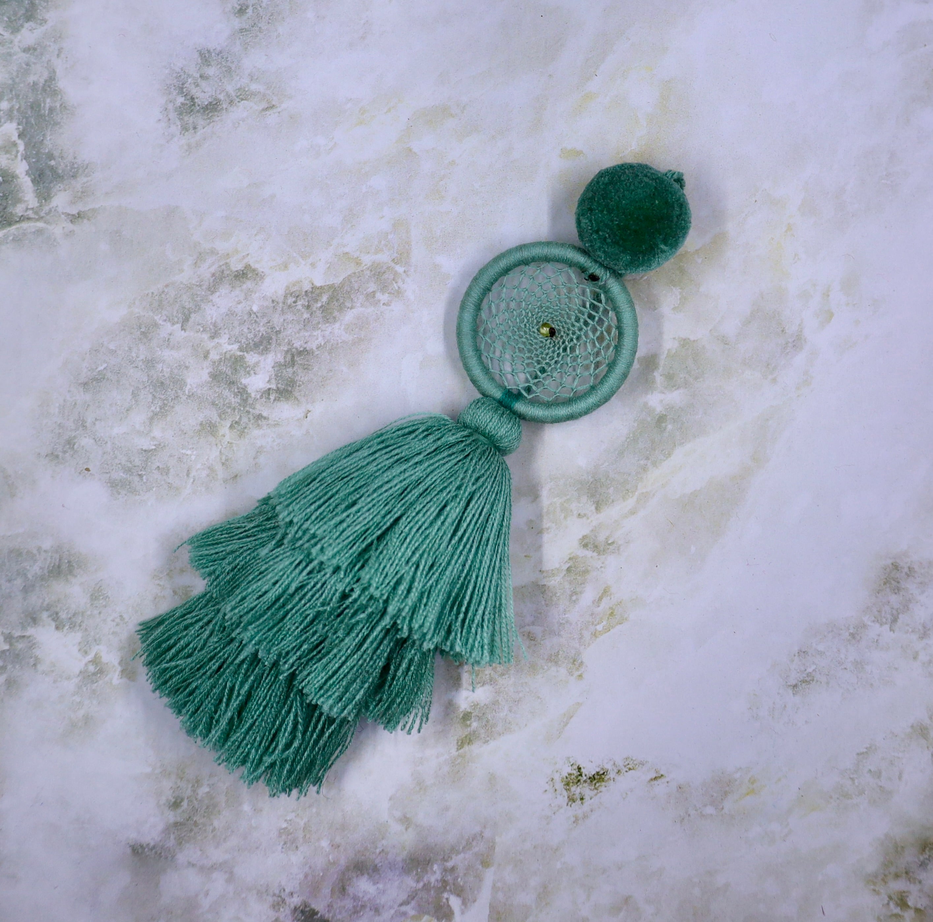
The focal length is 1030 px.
**Question:** Checking: how far is the wrapped hoop ring from my camera right now? A rough figure will do. Don't use digits.
**Answer:** twenty-four centimetres

**Question:** How far does the layered tassel lie from the point of view of this shot? A rough figure will do. Don't use digits.
**Answer:** twenty-four centimetres

**Question:** Along the viewing direction, how far away is the dark green pom pom? A rough figure will do. Don't use digits.
**Answer:** twenty-three centimetres

**Question:** Tell me if the point at [773, 278] is beyond 53 centimetres from the camera. Answer yes or no.
**Answer:** no

**Question:** how far away is the point at [732, 265] from the camera in this shot
A rough figure will do. Don't use digits.
**Answer:** twenty-six centimetres

**Question:** I'd like the distance from the camera to the point at [166, 279]. A rough figure will do. Don't use digits.
**Answer:** twenty-six centimetres

**Question:** what depth is the point at [439, 218] at
A rough figure will do. Don't use digits.
**Answer:** twenty-six centimetres

